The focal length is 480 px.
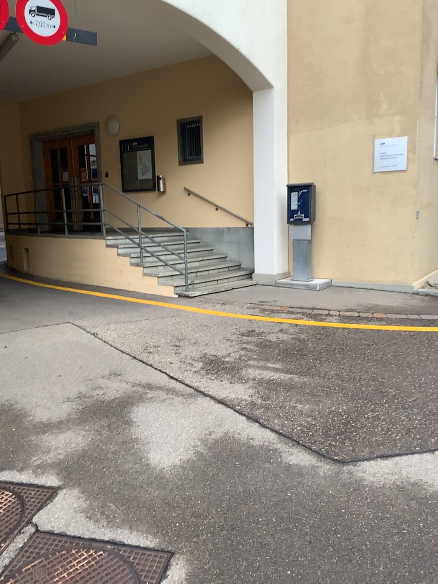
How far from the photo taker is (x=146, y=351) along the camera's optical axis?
4816 mm

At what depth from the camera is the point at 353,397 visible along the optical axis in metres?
3.75

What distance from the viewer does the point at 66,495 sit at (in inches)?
101

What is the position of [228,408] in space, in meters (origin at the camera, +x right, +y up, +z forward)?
(0.07, -0.91, 3.59)

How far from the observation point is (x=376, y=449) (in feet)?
9.83

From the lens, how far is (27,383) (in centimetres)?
403

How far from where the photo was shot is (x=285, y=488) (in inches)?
103

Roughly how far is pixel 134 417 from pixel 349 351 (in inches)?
92.0

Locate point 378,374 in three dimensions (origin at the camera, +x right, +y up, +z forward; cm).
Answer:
(139, -77, 420)

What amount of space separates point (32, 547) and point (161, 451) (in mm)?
950

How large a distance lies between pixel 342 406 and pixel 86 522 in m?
2.01

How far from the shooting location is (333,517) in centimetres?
238

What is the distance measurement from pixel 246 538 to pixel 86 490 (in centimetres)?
92

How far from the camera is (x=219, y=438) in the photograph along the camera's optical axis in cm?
316

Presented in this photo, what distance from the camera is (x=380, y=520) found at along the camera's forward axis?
2.36 metres

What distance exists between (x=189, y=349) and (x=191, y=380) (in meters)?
0.82

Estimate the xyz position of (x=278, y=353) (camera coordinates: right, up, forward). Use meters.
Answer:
(0.59, -0.67, 4.75)
